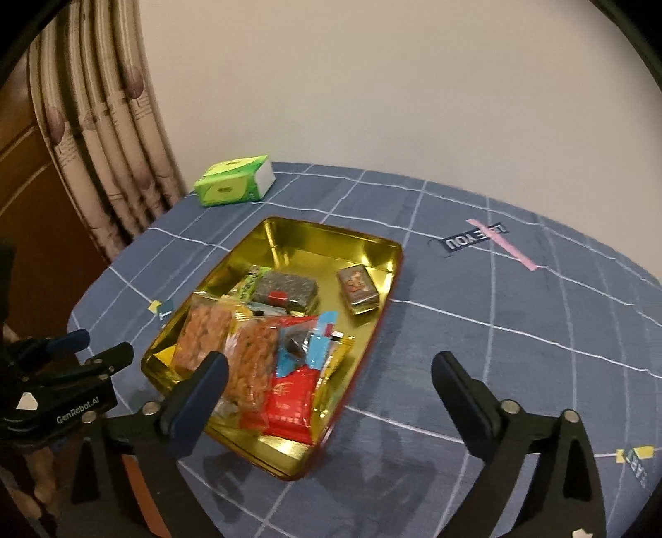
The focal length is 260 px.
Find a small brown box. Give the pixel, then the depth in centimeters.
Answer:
(358, 287), 25.3 centimeters

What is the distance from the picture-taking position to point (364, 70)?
1.133 ft

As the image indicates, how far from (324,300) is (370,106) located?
1.240 feet

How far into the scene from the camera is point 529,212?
1.190 ft

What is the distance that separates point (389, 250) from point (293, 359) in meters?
0.15

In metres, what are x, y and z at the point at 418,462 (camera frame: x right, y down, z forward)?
(0.070, 0.142, 0.155)

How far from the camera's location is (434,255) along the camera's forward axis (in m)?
0.31

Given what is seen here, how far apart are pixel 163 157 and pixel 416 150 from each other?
0.84 metres

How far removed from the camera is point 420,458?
15.7cm

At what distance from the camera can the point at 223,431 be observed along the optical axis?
0.18 meters

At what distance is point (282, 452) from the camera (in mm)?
170

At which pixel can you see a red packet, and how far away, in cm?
[289, 398], 17.1 cm

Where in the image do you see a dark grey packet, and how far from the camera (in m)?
(285,285), 0.259 m

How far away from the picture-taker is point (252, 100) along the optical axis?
0.48m

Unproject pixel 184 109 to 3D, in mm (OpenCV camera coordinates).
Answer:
(-448, -531, 563)

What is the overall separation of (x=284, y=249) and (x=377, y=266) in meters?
0.13

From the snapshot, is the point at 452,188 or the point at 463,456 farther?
the point at 452,188

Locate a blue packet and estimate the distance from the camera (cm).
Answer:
(318,344), 16.8 cm

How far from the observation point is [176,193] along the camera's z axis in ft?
2.65

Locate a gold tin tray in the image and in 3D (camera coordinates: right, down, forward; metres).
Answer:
[315,236], at (-0.017, -0.053, 0.304)

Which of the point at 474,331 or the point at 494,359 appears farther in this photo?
the point at 474,331

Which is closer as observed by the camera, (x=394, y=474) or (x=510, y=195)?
(x=394, y=474)

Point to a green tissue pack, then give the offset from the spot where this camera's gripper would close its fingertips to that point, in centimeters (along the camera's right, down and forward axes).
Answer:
(233,179), offset (-17.2, -21.8, 27.9)
